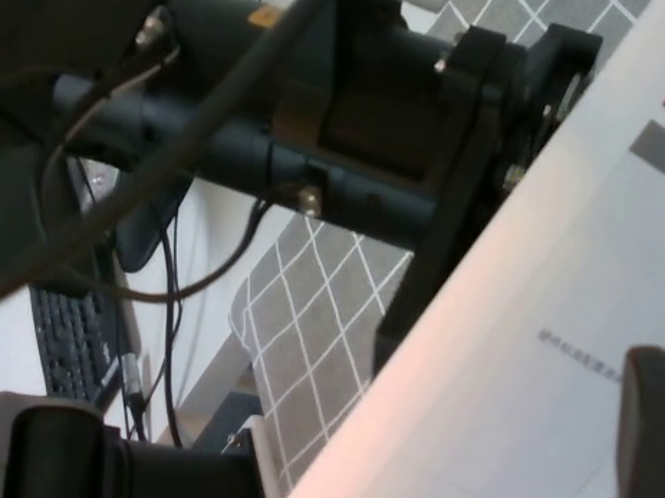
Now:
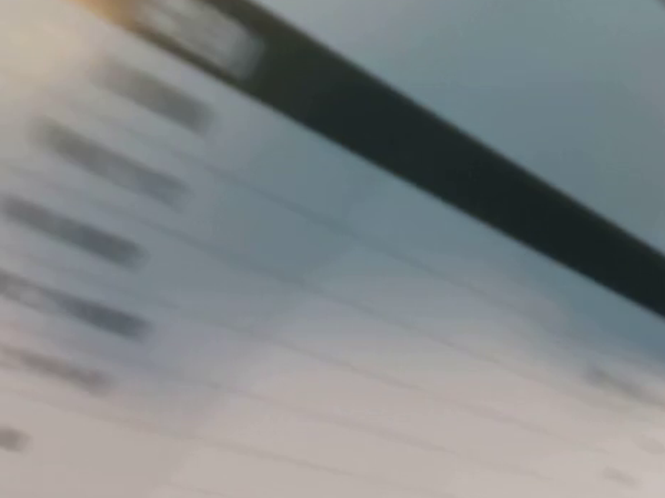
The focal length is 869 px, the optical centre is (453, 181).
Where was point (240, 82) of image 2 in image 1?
moved
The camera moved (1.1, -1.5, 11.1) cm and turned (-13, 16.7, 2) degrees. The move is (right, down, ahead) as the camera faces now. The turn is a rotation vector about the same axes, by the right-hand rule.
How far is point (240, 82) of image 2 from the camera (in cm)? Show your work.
Match in image 1: it moved, so can't triangulate
Estimated depth ~ 11.0 cm
